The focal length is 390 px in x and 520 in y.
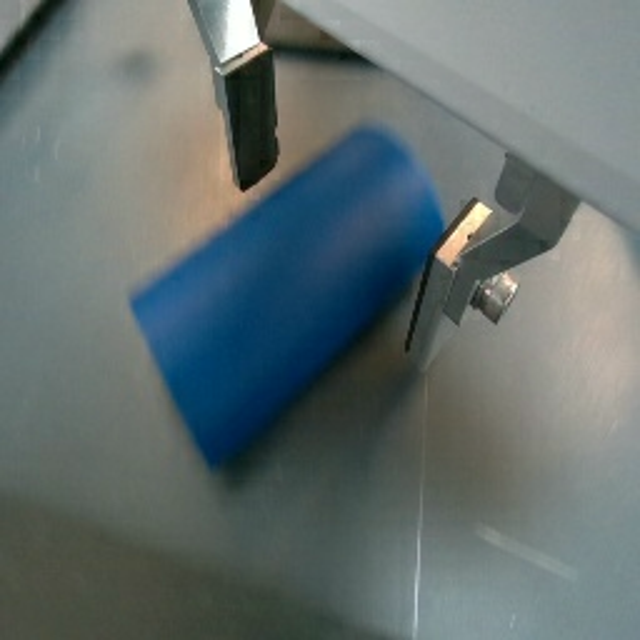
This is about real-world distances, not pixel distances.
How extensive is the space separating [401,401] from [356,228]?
0.048 metres

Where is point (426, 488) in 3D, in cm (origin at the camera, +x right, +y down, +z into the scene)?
(3.6, 4.0, 12.4)

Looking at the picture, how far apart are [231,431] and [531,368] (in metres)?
0.106

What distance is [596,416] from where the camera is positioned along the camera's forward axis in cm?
13.2

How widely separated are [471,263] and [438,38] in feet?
0.167

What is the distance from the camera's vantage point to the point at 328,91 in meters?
0.212

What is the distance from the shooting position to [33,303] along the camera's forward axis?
0.161 m

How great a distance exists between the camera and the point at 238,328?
11.2 centimetres

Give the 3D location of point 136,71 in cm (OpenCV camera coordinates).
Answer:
(-10.4, -11.0, 22.8)

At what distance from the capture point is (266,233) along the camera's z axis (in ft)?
0.398

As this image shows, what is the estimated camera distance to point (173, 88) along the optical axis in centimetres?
21.9

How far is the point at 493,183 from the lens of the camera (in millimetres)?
178

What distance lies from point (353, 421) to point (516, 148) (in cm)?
8.7

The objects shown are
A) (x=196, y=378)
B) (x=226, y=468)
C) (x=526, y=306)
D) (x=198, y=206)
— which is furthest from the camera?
(x=198, y=206)

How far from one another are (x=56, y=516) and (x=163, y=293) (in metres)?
0.067

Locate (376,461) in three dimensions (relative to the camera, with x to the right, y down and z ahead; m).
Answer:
(0.021, 0.035, 0.128)

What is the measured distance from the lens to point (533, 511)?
120 mm

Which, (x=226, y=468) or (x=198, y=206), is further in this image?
(x=198, y=206)

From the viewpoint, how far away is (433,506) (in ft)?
0.400

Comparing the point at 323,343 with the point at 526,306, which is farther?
the point at 526,306

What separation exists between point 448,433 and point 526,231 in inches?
2.32

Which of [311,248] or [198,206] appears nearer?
[311,248]

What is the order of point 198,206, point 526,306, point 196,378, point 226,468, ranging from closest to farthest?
point 196,378 → point 226,468 → point 526,306 → point 198,206
